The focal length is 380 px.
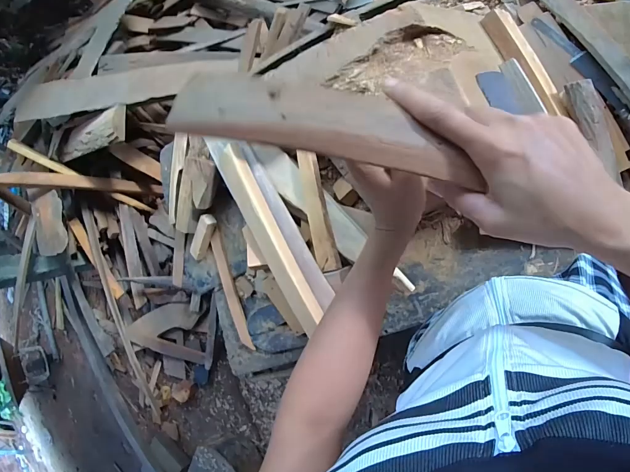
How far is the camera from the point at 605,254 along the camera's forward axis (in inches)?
7.03

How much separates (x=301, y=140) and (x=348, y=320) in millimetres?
173

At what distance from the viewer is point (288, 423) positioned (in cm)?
30.6

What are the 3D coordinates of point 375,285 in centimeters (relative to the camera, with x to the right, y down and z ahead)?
(5.5, 4.5, 34.1)

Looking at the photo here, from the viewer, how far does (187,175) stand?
0.83 metres

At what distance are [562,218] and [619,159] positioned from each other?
476mm

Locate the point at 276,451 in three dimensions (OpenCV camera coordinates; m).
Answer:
(-0.043, 0.176, 0.283)

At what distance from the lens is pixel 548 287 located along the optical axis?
0.34 m

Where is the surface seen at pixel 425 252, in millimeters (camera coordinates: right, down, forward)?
(200, 29, 667)

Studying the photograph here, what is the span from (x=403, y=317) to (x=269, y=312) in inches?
11.38

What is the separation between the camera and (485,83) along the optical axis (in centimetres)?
56.4

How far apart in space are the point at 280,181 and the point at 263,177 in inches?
1.39

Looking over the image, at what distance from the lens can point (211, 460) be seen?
145.9 cm

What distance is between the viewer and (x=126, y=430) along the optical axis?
5.732 ft

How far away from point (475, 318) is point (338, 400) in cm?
16.0

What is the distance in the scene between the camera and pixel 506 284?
1.185ft

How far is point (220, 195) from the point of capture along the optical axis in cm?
85.2
